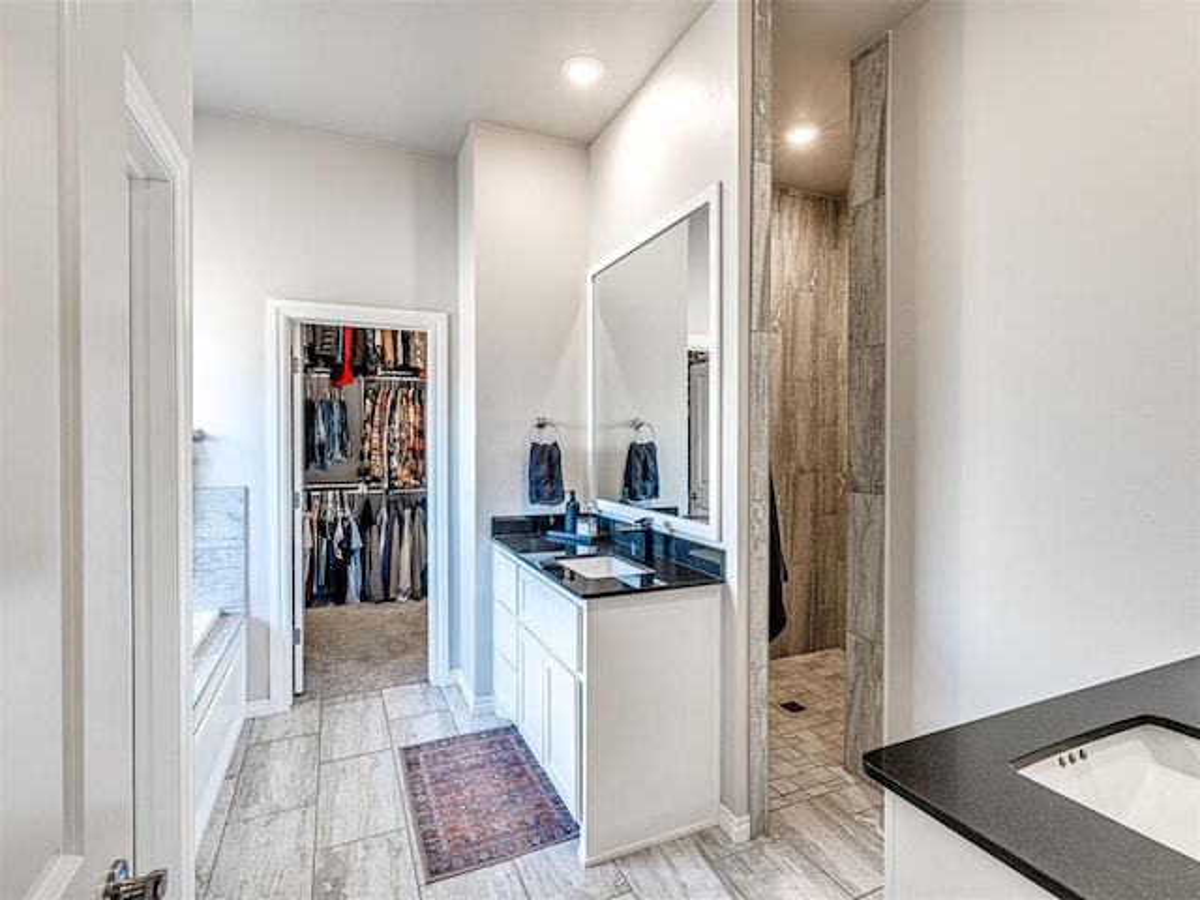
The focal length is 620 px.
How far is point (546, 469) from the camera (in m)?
3.123
